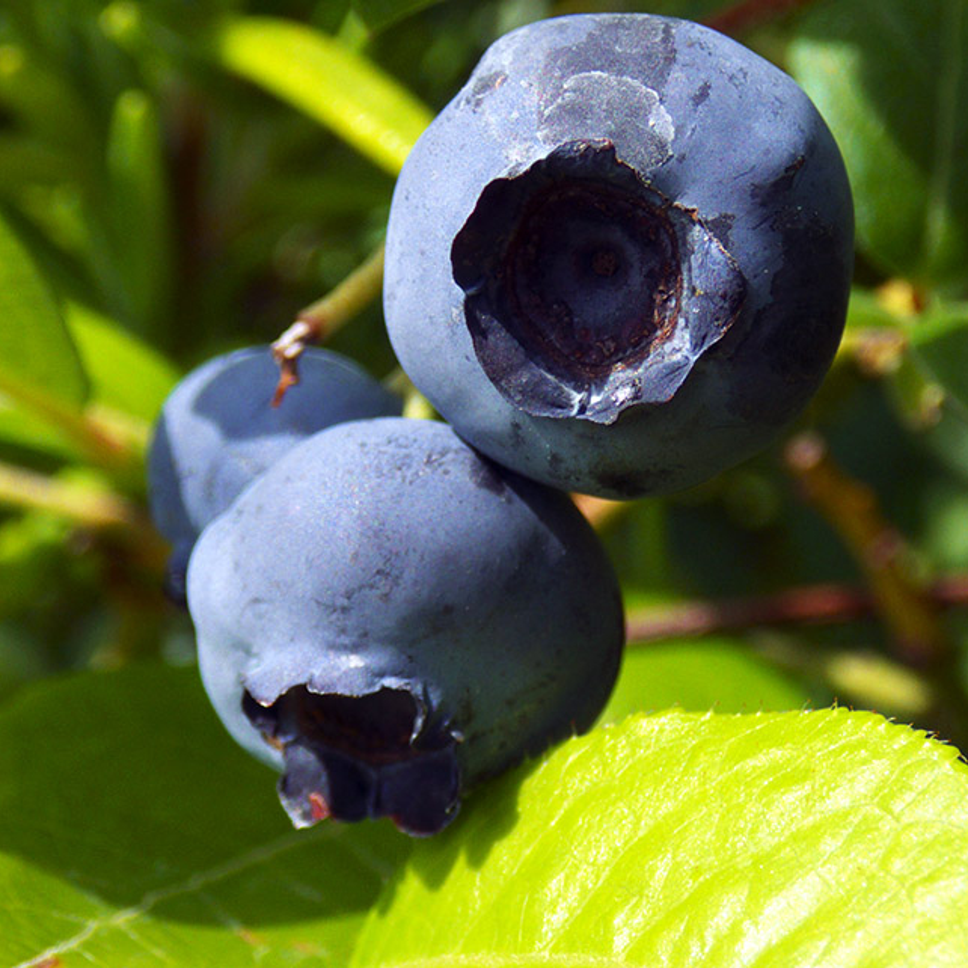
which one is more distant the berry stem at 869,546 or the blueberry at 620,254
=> the berry stem
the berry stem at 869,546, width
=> 0.2cm
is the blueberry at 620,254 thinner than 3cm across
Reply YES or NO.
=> YES
